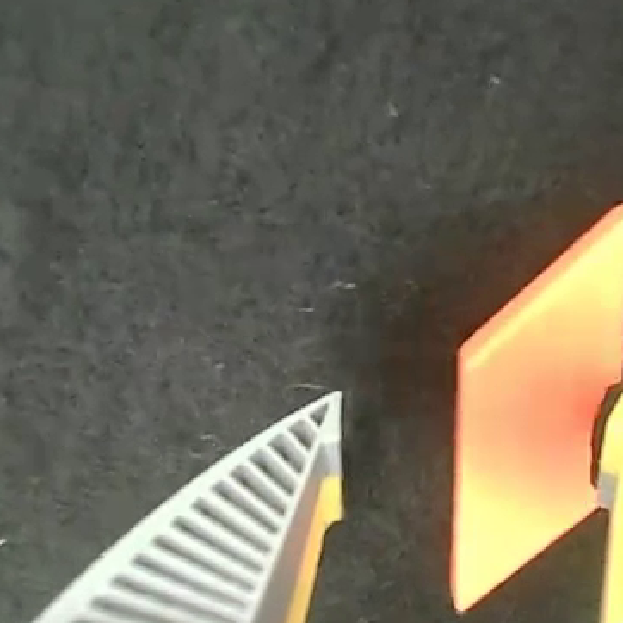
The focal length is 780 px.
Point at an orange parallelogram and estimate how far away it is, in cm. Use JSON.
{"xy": [539, 367], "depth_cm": 12.0}
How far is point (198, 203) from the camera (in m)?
0.120
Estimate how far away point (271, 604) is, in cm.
8.9
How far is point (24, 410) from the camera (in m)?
0.131
